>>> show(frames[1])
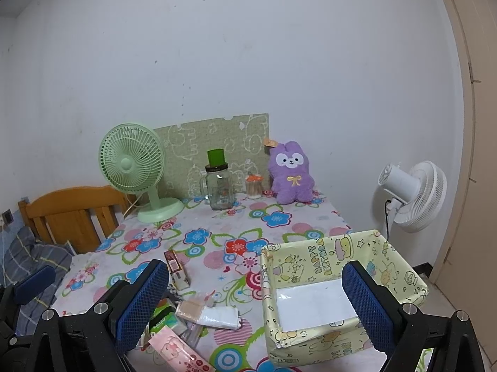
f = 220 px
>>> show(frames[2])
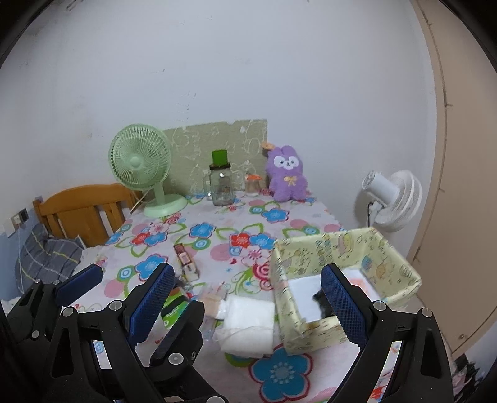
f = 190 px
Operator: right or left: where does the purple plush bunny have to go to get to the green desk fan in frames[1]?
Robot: Left.
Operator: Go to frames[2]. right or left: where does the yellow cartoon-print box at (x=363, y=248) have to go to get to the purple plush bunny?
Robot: Left.
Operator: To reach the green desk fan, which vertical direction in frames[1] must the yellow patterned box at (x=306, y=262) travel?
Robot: Up.
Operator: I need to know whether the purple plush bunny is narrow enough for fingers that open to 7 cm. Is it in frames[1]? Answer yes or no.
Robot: No.
